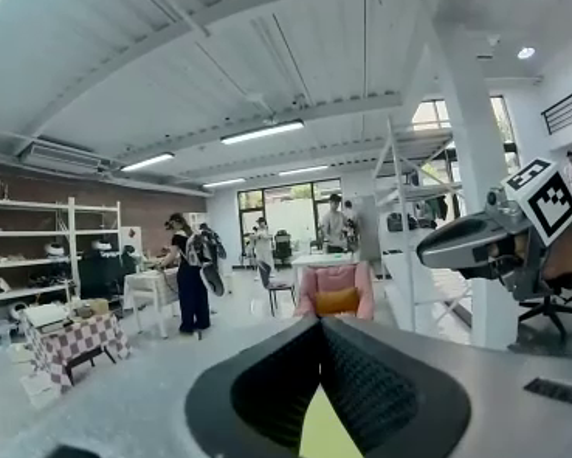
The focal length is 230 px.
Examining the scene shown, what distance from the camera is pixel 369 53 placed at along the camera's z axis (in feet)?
6.155

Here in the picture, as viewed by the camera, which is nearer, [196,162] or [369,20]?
[369,20]

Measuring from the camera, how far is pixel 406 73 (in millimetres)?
2077

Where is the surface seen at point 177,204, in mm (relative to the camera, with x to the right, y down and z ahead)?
(-2551, -539, 5300)

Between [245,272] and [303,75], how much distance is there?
4.113 m

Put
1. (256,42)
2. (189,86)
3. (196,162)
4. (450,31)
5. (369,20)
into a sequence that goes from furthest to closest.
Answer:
(196,162) > (189,86) > (256,42) > (369,20) > (450,31)

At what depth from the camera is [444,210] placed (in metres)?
5.438

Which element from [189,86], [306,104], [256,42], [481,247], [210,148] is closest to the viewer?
[481,247]

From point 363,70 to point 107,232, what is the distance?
196.22 inches

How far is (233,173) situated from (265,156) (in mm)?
746

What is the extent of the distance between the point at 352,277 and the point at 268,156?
3.301 m

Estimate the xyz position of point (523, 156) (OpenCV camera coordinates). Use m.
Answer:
(7.386, -2.094, 4.918)

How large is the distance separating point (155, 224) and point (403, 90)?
545.9 centimetres

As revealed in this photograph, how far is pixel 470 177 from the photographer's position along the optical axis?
1.197 metres

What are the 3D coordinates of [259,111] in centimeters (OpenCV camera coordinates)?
(-40.2, -165.3, 305.6)

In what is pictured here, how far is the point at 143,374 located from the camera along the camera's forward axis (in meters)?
1.974

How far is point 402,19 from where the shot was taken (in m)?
1.377

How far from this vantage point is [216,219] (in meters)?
5.277

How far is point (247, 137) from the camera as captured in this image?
303.6 centimetres

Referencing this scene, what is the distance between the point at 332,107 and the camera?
9.552 ft

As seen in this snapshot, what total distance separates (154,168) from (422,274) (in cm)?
508.1

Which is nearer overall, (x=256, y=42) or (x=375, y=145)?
(x=256, y=42)

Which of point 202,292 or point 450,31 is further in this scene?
point 202,292
